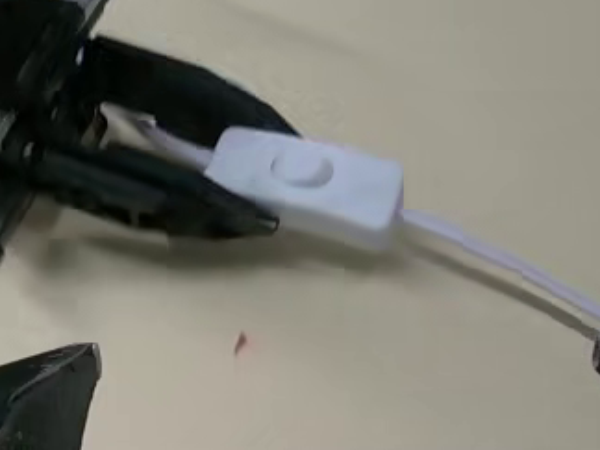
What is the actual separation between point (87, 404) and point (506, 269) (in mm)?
161

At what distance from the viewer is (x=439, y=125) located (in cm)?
27.2

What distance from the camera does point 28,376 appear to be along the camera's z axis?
8.1 centimetres

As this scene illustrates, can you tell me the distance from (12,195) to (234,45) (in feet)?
0.42

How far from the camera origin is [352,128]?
27.5cm

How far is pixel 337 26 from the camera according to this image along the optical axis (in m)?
0.32

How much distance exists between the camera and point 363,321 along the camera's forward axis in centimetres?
22.2

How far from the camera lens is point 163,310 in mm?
232

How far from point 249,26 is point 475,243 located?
14.7 cm

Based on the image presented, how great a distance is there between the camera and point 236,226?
0.22 m

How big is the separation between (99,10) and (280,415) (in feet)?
0.46

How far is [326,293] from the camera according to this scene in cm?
23.0

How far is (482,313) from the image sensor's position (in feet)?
0.72

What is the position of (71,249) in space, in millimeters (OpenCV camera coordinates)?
(-79, 8, 251)

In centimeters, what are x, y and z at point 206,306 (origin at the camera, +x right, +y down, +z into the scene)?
(-3.0, 2.6, 23.1)

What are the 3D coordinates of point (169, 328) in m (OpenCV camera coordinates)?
(-0.041, 0.033, 0.227)

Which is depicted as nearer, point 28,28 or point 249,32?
point 28,28

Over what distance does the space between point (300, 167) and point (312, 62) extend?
0.10 m

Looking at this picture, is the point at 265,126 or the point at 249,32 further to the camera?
the point at 249,32

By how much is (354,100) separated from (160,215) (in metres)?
0.10
